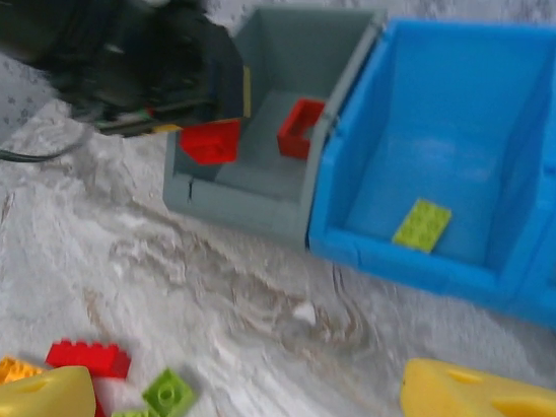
If I drag the lime green brick near (426, 221) straight away from the short lime brick near (169, 396), which way does it move in the image, right or left? Format: JSON
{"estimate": "right"}
If the short lime brick near (169, 396) were pushed sideways until it fit snugly against the lime green brick near (426, 221), which way would it travel in the photo, left or right? Format: JSON
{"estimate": "right"}
